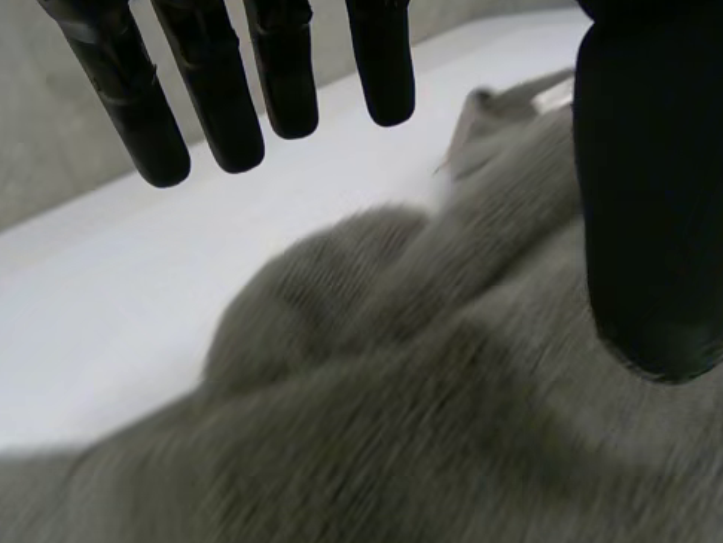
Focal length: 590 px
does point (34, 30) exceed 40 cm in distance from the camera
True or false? True
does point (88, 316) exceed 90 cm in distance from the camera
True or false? False
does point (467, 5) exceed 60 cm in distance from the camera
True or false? True
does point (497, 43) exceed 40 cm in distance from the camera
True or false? True
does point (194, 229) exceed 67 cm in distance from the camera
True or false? False
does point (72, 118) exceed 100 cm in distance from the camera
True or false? False
